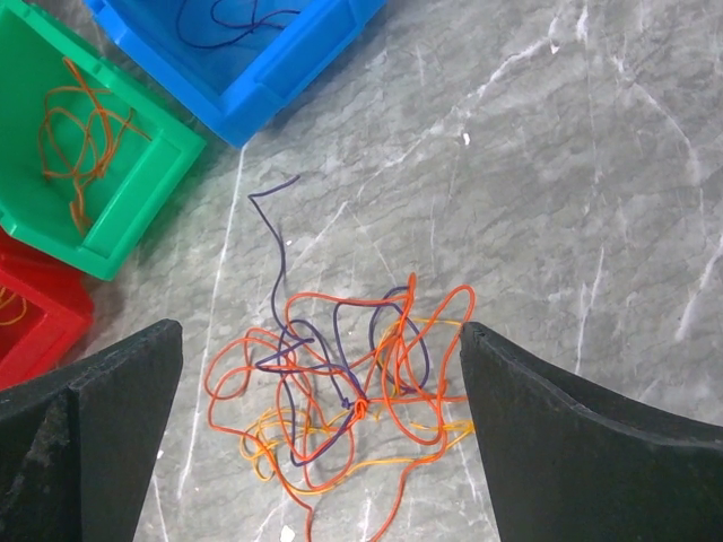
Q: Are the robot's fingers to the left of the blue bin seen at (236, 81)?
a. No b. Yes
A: a
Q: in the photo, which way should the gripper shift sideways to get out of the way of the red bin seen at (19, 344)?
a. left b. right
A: b
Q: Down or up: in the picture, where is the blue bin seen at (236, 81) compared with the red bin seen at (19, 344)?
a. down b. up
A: b
